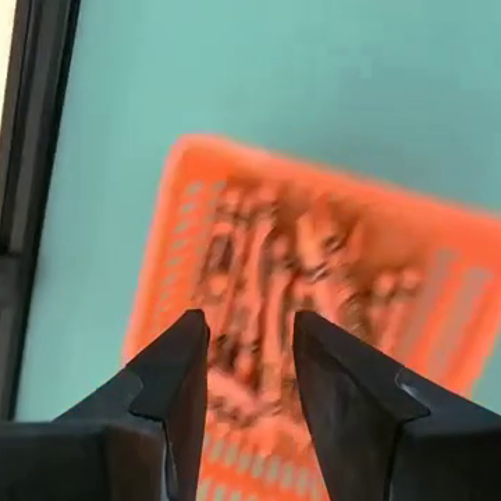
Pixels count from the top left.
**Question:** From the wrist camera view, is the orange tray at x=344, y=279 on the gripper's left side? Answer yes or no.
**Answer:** No.

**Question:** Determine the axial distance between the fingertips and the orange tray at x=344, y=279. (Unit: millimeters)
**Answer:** Approximately 74 millimetres.

